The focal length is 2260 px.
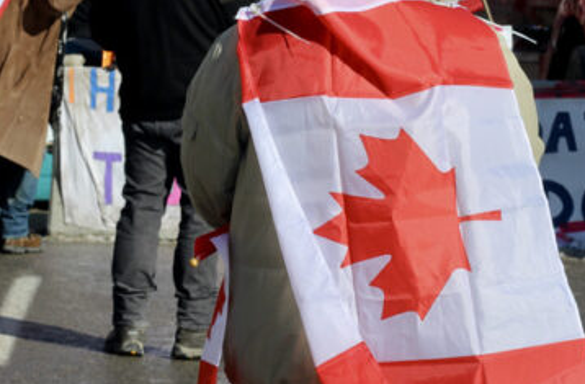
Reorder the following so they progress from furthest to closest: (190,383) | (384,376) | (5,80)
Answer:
1. (5,80)
2. (190,383)
3. (384,376)

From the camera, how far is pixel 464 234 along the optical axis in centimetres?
433

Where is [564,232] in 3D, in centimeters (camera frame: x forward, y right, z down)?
(1275, 153, 23)

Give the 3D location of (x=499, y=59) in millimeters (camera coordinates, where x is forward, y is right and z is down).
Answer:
(4412, 405, -259)

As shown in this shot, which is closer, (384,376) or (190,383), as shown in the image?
(384,376)

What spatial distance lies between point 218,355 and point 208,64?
587 mm

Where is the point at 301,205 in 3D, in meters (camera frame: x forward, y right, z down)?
(4.33, 0.02, 0.02)

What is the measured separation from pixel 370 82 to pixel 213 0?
4.85 m

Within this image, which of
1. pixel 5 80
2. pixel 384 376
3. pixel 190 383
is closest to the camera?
pixel 384 376

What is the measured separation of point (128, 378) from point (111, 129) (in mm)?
4415

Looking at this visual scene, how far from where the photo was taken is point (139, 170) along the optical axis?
30.2 feet

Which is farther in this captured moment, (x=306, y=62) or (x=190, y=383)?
(x=190, y=383)

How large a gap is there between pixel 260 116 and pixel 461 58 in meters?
0.41

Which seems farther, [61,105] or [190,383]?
[61,105]

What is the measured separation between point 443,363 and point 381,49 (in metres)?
0.61

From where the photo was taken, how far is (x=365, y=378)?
14.0ft

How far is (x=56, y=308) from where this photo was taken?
34.5 ft

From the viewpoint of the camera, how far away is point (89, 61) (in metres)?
14.9

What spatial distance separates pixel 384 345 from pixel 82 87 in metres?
8.97

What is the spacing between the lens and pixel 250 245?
442 centimetres

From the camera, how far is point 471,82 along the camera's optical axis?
4364 millimetres

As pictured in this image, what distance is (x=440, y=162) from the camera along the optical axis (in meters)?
4.31

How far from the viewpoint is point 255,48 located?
439cm
